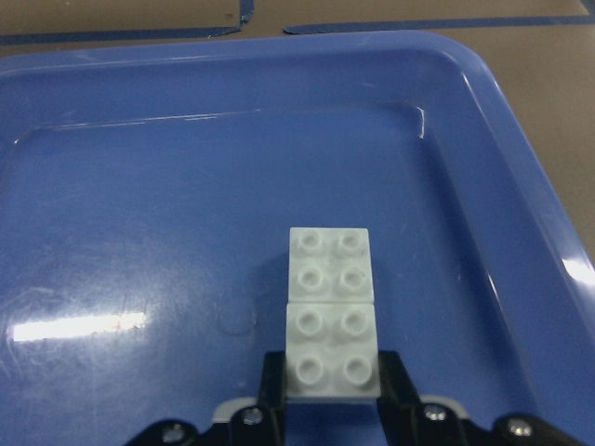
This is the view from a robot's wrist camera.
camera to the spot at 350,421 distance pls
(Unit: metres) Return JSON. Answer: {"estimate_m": 0.155}
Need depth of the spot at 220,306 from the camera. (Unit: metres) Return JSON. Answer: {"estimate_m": 0.178}
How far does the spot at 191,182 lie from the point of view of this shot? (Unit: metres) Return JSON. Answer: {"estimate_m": 0.212}
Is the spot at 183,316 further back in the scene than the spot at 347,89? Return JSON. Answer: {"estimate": false}
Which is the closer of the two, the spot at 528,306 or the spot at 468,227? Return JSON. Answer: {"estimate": "spot at 528,306"}
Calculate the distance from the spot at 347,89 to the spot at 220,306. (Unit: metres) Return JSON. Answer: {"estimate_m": 0.135}
